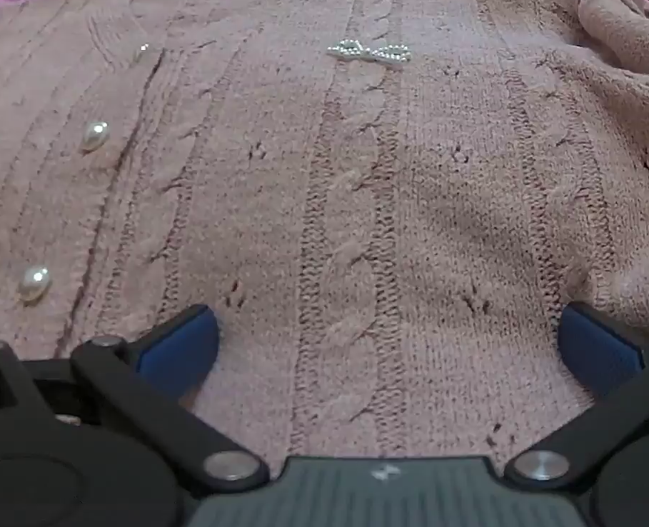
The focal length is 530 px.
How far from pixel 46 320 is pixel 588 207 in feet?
0.552

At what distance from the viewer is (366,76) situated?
0.650 ft

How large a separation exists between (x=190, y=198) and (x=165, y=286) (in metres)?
0.033

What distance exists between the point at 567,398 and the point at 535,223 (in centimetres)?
5.6

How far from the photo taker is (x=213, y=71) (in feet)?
0.712

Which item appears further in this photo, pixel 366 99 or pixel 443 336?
pixel 366 99

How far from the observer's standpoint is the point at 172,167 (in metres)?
0.181

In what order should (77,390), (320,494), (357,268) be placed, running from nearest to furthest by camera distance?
(320,494) < (77,390) < (357,268)

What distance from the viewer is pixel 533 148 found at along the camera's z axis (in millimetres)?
162

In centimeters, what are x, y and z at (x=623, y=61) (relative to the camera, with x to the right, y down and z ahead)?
(11.8, -7.7, 17.4)

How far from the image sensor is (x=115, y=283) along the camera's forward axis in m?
0.156

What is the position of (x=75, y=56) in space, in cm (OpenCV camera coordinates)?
(-14.5, -11.0, 26.2)

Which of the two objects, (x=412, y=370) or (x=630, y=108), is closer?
(x=412, y=370)

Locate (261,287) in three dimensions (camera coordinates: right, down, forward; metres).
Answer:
(-0.018, 0.007, 0.151)

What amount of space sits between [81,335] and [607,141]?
0.178m

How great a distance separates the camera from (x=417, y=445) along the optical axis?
0.113 meters

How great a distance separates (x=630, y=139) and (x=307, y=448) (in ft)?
0.462

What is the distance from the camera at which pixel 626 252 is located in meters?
0.132

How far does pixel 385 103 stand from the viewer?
184mm

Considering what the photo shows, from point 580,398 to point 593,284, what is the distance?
35mm

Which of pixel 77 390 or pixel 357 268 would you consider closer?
pixel 77 390

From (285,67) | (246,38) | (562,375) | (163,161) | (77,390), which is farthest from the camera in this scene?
(246,38)

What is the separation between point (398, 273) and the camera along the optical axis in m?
0.148
